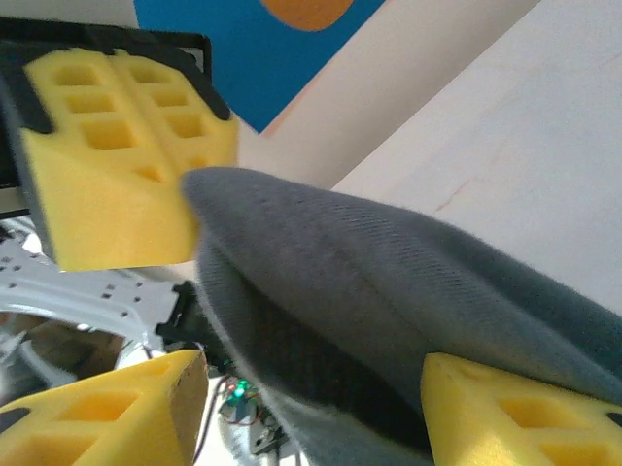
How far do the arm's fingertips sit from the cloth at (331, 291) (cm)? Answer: 2.6cm.
